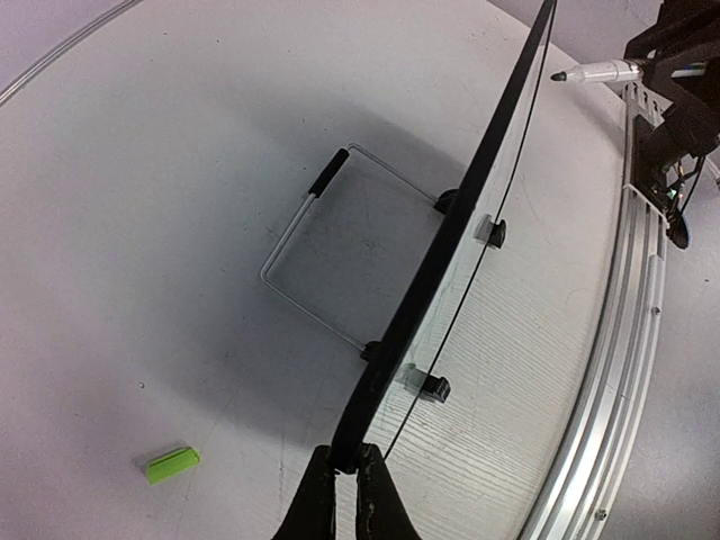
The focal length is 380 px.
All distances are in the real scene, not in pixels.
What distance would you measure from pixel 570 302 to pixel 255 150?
34.8 cm

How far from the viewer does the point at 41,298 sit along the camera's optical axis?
24.8 centimetres

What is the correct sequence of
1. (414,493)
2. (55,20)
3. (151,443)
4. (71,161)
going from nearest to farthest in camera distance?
(151,443), (414,493), (71,161), (55,20)

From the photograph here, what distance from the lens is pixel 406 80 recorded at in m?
0.41

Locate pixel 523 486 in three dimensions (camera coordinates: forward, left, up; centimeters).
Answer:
(27.2, -15.2, -19.5)

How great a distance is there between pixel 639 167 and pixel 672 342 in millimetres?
263

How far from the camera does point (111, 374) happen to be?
0.24 meters

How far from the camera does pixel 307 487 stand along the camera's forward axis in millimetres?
71

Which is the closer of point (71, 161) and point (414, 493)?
point (414, 493)

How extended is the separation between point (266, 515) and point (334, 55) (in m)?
0.47

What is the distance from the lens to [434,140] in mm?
387

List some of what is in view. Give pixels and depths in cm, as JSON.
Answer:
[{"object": "small black-bordered white board", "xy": [473, 186], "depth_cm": 9.5}, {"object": "ribbed aluminium rail", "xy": [624, 338], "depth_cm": 34.0}, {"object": "pale matte table", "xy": [146, 225], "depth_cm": 29.1}]

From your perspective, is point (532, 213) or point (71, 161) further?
point (532, 213)

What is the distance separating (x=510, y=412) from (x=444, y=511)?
102mm

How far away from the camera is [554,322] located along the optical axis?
33.7 centimetres

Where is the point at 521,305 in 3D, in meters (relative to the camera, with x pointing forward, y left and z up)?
(0.336, -0.161, -0.040)

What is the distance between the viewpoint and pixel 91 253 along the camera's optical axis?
27.1 centimetres

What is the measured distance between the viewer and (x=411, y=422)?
277mm
